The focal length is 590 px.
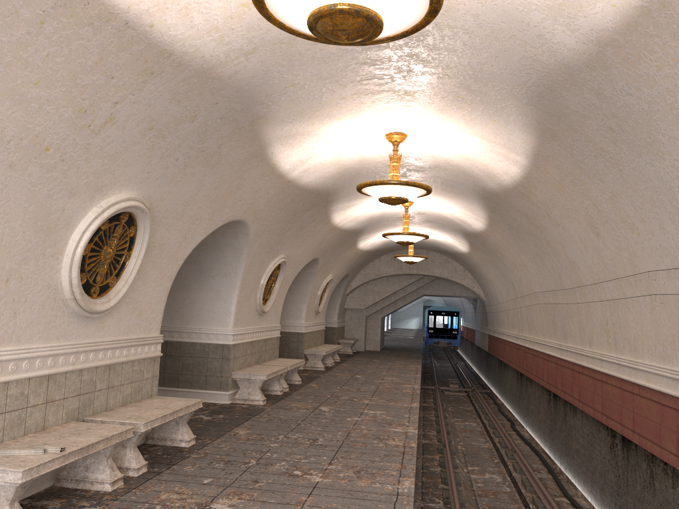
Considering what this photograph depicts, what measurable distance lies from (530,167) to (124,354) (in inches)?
205

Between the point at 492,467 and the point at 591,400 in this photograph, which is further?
the point at 492,467

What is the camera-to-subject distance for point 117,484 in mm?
5139

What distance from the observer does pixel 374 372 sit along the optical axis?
15.8 m

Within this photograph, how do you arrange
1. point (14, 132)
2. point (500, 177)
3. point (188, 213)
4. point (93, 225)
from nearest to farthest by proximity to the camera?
point (14, 132)
point (93, 225)
point (188, 213)
point (500, 177)

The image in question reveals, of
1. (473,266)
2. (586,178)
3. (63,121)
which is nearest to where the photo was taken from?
(63,121)

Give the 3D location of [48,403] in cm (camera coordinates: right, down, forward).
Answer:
(-250, 128, 505)

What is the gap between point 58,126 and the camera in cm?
422

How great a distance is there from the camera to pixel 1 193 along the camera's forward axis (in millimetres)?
4088

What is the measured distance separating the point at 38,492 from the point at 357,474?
2892 millimetres

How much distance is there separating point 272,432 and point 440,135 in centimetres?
446

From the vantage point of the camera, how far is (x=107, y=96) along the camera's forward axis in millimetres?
4400

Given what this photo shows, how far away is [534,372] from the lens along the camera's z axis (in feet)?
42.0

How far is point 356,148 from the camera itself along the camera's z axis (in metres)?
8.39

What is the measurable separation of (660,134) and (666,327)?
7.48ft

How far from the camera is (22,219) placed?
4.39 metres

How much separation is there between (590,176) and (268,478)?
442cm

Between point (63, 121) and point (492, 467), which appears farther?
point (492, 467)

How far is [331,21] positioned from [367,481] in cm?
435

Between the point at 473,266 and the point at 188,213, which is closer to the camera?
the point at 188,213

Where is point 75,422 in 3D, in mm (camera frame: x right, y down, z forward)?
(-2407, 1531, 5358)

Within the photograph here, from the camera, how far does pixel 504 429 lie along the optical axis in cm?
1289

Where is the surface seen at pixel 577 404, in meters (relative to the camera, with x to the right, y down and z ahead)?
(3.72, 2.34, 9.18)
